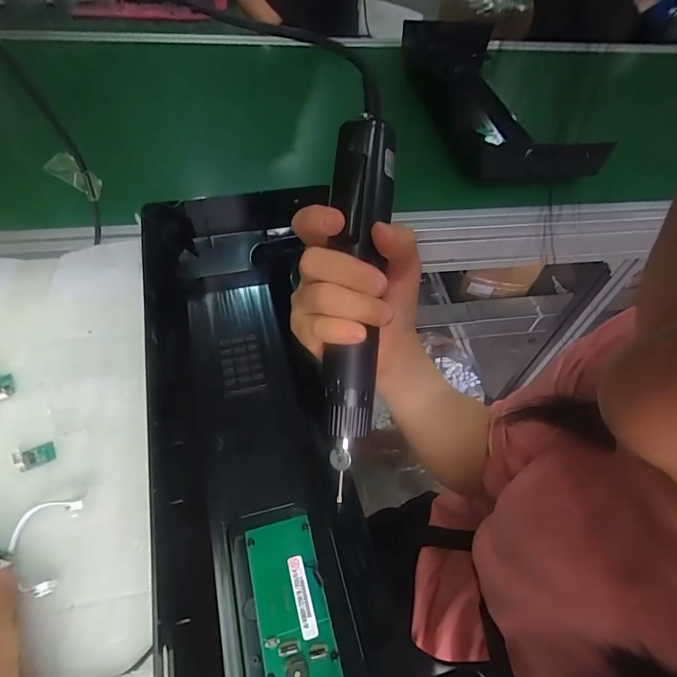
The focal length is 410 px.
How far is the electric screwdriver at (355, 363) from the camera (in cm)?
25.0
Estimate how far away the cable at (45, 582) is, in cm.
28.9
